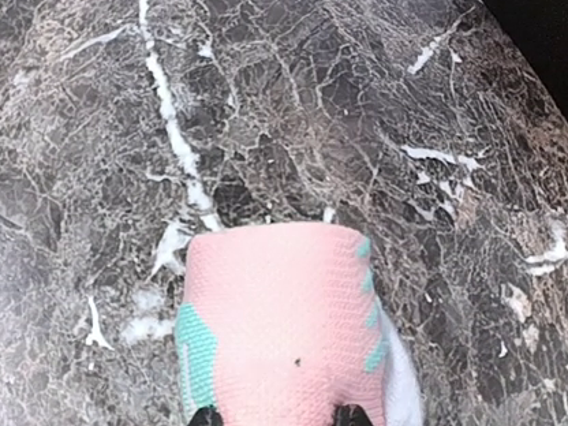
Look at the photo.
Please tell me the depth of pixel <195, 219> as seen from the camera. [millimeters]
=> Pixel <195, 219> sits about 154 millimeters away.
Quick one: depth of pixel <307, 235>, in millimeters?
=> 102 millimeters or so.
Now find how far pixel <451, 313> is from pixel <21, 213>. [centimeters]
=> My estimate is 15 centimeters.
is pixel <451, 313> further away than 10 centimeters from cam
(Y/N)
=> Y.
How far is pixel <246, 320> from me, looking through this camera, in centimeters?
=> Looks like 9 centimeters.
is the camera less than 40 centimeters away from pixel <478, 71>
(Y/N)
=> Y.
